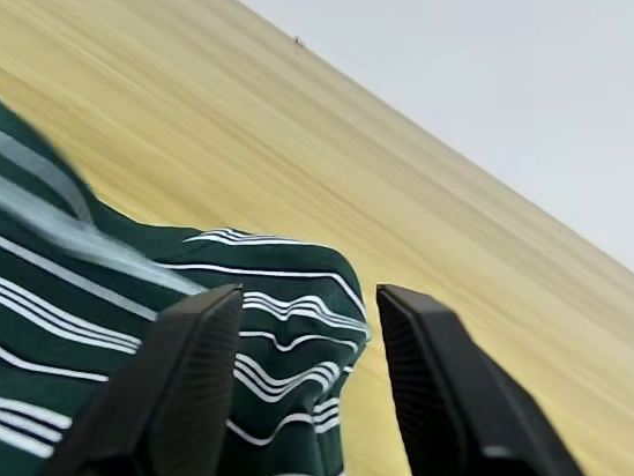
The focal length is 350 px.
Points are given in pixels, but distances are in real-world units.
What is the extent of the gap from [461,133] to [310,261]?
0.401 meters

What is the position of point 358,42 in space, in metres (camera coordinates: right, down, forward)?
(0.055, -0.261, 0.487)

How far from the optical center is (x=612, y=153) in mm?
457

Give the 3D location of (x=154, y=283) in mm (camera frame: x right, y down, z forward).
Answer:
(-68, 19, 145)

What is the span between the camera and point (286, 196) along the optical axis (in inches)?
9.79

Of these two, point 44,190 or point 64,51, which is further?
point 64,51

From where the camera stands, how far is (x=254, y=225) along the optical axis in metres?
0.212

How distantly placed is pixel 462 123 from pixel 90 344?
49.9 centimetres

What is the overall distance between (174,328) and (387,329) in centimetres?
5.1

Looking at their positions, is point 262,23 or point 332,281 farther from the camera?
point 262,23

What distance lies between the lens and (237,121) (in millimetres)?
288

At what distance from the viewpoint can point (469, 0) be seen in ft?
1.410

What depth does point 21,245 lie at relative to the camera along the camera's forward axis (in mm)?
130

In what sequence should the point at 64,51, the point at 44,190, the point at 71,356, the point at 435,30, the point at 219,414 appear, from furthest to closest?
the point at 435,30
the point at 64,51
the point at 44,190
the point at 71,356
the point at 219,414

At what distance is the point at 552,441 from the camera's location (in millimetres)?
51

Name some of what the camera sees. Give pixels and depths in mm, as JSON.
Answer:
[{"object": "pale wall", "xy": [520, 77], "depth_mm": 450}]

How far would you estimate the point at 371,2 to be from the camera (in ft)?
1.505

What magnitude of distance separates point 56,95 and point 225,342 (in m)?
0.215
